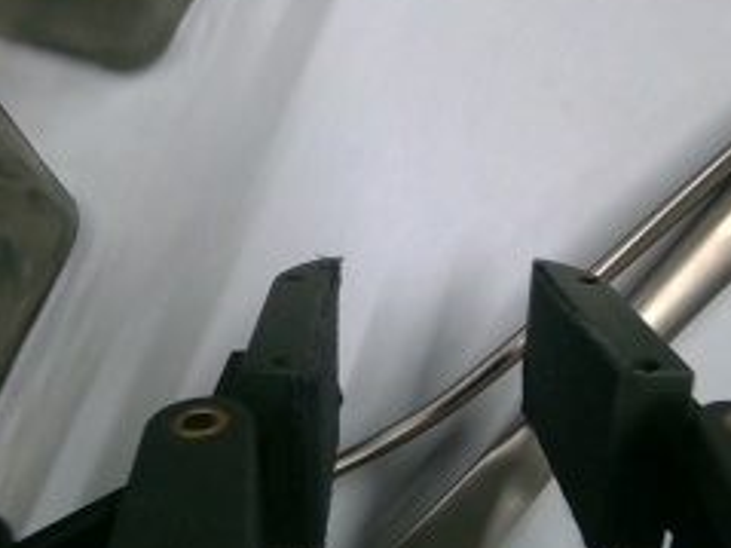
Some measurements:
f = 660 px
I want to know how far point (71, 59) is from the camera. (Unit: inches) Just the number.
5.8

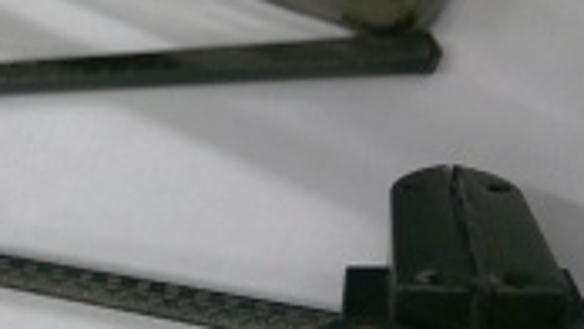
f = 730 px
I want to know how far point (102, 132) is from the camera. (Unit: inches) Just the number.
5.2

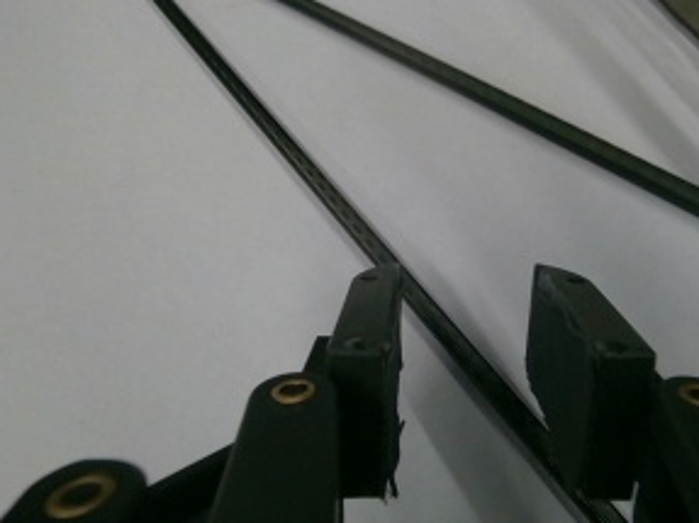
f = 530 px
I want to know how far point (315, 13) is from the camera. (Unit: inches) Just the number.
6.0

